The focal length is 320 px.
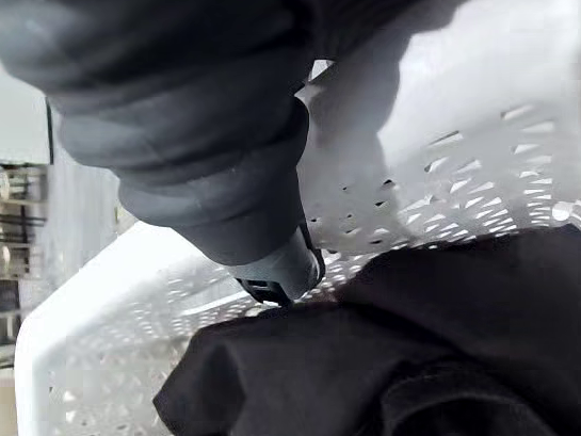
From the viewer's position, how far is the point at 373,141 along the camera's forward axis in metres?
0.08

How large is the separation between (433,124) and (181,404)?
181 millimetres

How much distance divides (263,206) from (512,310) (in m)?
0.10

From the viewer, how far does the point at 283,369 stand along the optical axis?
0.433 ft

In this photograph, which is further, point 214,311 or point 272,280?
point 214,311

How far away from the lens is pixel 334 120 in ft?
0.25

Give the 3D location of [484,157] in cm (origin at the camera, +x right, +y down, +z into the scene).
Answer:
(5.1, -1.6, 8.5)

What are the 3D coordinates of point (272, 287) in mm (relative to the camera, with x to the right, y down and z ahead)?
(-6, 22, 101)

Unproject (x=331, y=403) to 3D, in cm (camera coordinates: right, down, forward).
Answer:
(1.5, 6.9, 11.7)

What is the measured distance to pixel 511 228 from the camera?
127 millimetres

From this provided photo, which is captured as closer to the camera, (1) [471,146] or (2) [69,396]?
(1) [471,146]

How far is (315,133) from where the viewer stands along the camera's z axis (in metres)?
0.08

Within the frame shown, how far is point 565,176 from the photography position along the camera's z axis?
96mm

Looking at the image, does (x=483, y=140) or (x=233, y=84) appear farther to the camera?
(x=483, y=140)

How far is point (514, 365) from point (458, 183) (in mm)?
61

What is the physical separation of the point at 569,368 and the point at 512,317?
20mm

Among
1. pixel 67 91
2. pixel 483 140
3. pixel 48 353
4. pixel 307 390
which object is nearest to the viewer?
pixel 67 91

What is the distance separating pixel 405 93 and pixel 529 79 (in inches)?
0.92

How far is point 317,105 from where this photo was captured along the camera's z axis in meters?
0.08

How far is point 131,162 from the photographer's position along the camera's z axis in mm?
54

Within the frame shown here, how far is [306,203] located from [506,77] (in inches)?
2.07

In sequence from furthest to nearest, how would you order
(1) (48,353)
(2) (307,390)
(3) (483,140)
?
(1) (48,353) → (2) (307,390) → (3) (483,140)

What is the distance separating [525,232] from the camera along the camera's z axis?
12.9cm
